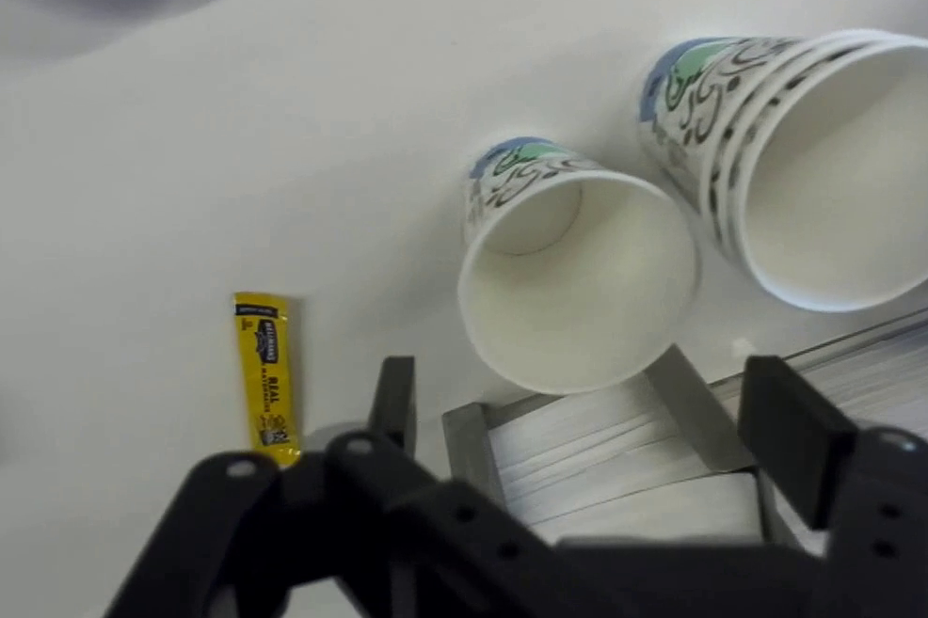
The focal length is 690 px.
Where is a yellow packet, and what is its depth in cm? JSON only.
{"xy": [266, 371], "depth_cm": 36.2}
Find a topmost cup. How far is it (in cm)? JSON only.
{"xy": [879, 177], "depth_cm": 24.7}
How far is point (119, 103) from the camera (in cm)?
30.0
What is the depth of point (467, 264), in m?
0.23
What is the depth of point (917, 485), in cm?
10.2
